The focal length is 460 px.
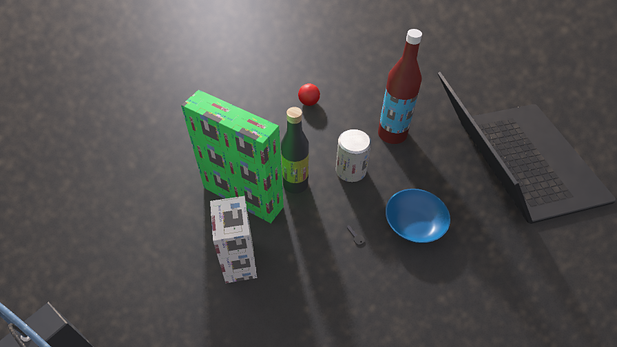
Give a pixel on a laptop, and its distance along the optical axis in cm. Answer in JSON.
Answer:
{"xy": [532, 161], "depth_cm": 112.0}

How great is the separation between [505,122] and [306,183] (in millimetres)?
561

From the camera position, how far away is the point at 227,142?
87.2cm

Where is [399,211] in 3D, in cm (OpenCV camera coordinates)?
(20.5, 8.6, 103.1)

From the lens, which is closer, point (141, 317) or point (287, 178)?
point (141, 317)

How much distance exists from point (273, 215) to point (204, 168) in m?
0.182

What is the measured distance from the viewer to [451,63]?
1.375 m

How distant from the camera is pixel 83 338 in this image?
0.789 m

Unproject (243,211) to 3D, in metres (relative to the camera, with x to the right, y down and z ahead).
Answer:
(-0.118, 0.068, 0.832)

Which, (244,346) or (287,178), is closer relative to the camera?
(244,346)

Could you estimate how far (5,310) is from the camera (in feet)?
1.844

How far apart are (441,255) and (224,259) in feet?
1.482

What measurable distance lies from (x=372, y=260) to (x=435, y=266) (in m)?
0.132

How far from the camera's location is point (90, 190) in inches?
41.99

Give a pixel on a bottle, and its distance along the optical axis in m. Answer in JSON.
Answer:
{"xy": [295, 153], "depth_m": 0.959}

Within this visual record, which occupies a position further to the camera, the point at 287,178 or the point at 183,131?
the point at 183,131

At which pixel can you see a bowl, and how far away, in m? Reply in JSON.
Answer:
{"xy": [417, 215], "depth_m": 1.027}

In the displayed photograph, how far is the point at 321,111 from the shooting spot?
1.241 meters

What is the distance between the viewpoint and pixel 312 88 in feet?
3.975

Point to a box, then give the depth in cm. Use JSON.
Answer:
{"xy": [236, 153], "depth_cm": 88.4}

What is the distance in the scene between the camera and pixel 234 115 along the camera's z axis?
854 mm
